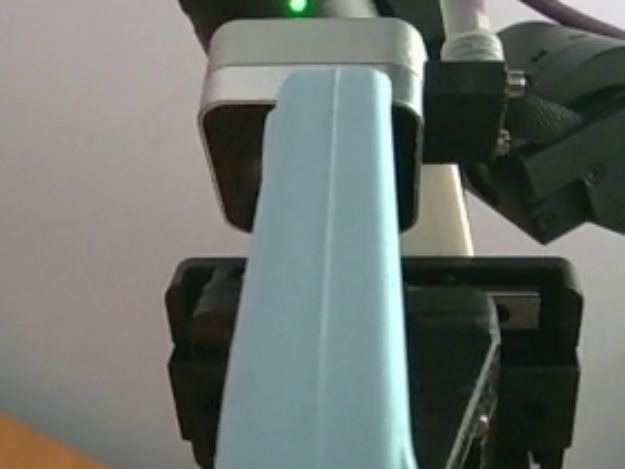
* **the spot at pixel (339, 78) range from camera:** 4.0 inches
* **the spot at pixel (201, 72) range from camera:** 24.4 inches
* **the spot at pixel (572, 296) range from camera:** 8.2 inches
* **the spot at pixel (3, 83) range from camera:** 23.7 inches
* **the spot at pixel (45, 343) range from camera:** 25.9 inches
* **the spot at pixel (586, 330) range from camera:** 27.9 inches
